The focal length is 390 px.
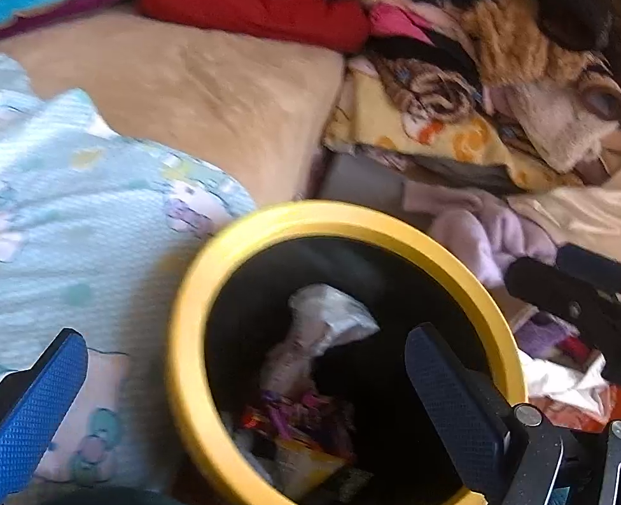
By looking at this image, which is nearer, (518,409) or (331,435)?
(518,409)

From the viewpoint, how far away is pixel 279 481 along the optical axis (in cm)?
35.5

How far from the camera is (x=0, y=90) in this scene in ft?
1.017

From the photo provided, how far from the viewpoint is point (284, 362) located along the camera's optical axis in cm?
39.8

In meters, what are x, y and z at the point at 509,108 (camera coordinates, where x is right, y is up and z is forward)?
(0.461, 0.306, 0.757)

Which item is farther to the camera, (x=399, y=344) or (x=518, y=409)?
(x=399, y=344)

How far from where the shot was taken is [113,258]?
255 millimetres

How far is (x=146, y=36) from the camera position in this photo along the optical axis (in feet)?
1.910

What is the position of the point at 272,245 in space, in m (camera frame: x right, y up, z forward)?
(-0.030, 0.005, 0.302)

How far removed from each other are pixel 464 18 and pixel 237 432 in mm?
817

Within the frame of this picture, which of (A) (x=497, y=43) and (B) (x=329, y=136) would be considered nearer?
(A) (x=497, y=43)

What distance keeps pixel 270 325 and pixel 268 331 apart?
0.011m

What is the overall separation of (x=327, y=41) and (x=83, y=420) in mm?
813

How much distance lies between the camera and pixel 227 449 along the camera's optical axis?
173 mm

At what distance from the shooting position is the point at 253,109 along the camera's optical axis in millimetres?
487

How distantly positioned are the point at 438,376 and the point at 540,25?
0.803m

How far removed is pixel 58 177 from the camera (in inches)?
11.06

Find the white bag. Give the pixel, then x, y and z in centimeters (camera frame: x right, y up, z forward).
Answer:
(325, 319), at (1.4, -5.9, 34.4)
